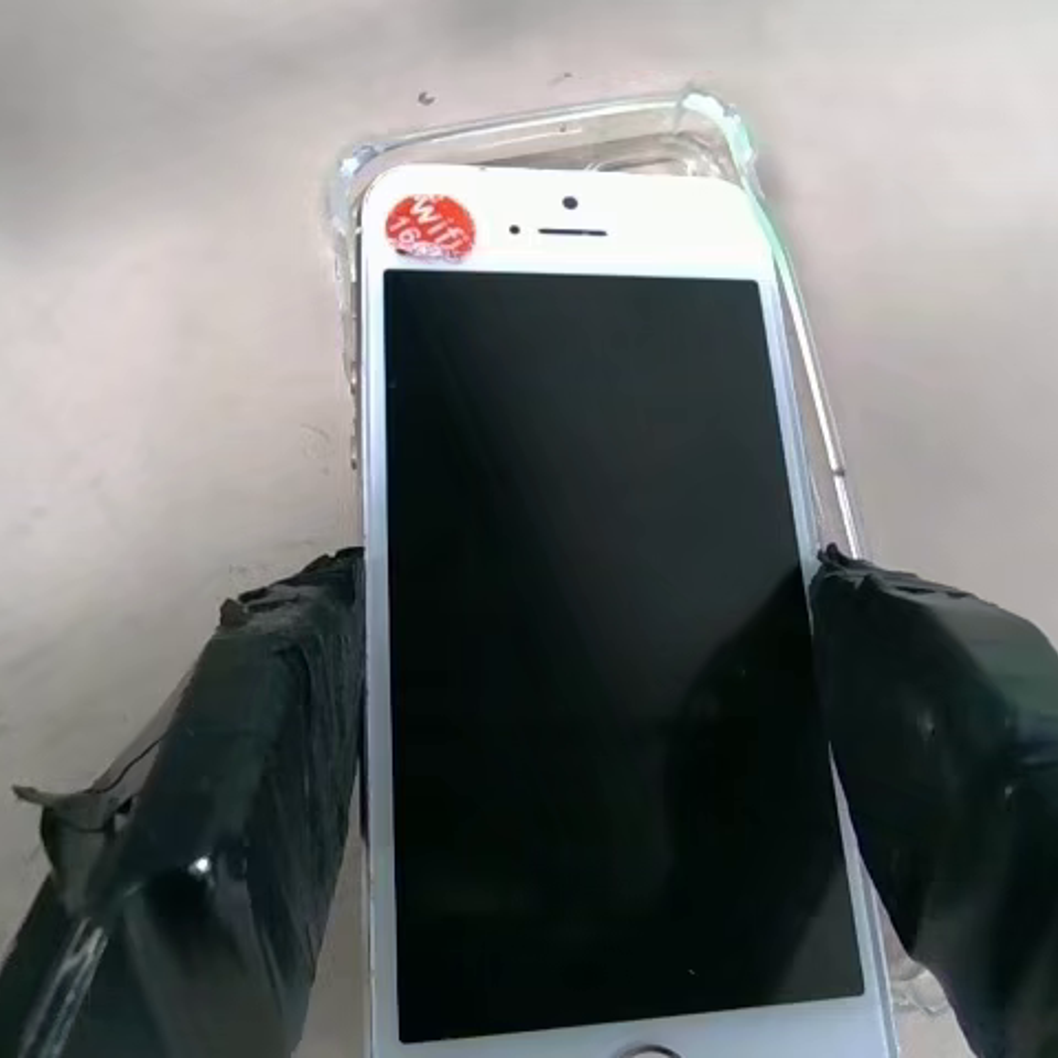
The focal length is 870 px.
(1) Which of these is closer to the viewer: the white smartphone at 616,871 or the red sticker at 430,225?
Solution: The white smartphone
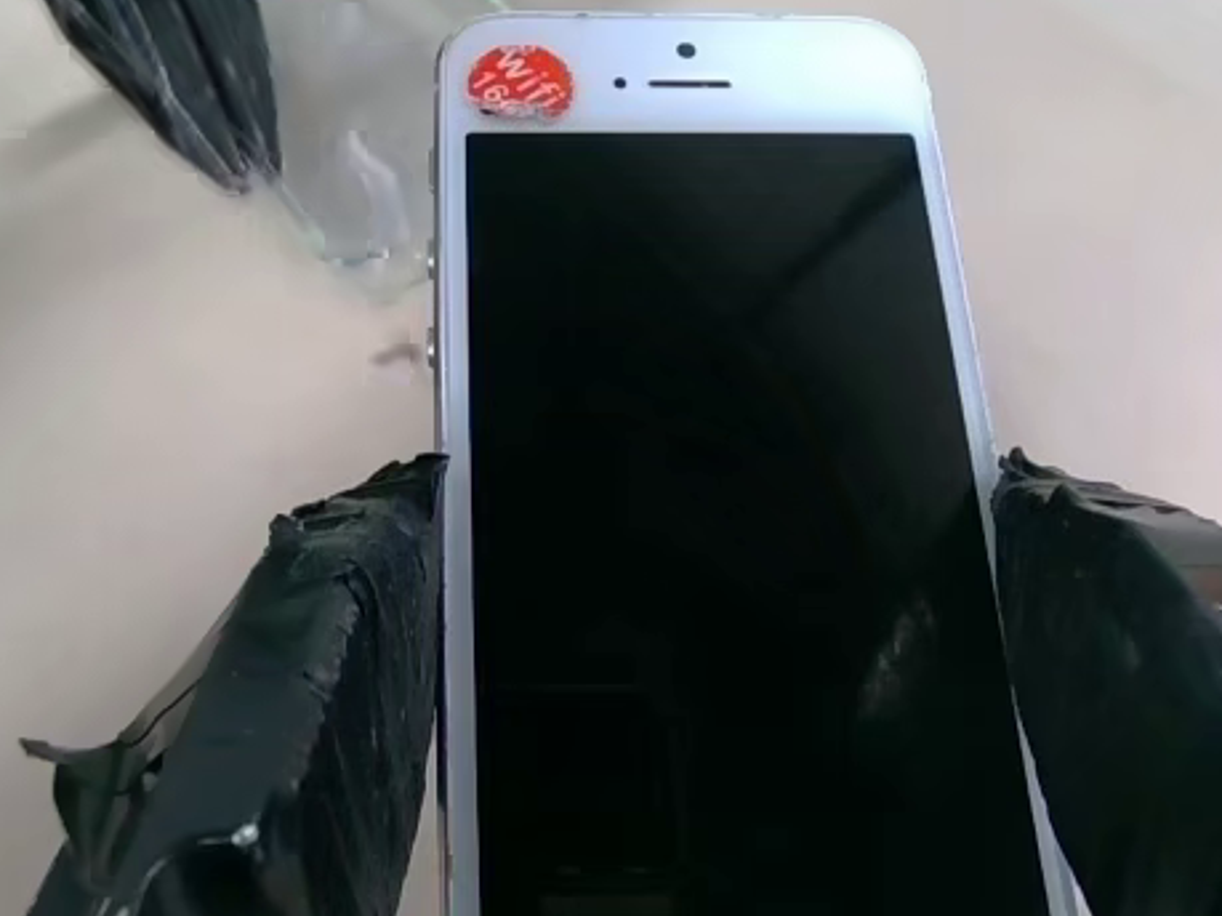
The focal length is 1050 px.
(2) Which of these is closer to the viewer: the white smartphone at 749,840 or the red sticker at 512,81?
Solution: The white smartphone
